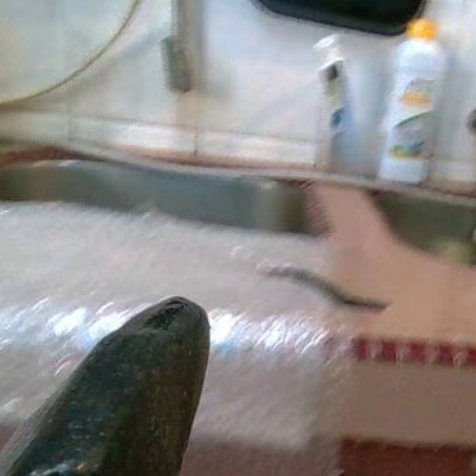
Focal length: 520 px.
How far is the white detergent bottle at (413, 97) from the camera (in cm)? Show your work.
Physical span ≈ 23.1 cm
Endpoints: (401, 181), (426, 19)
Span in the image = √((426 − 401)² + (181 − 19)²) = 164 px
Distance from the camera = focal length × physical span / span in the image = 520 × 23.1 / 164 = 73.2 cm
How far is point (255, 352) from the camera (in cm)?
31.5
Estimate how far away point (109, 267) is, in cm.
35.3
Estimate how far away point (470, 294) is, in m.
0.438
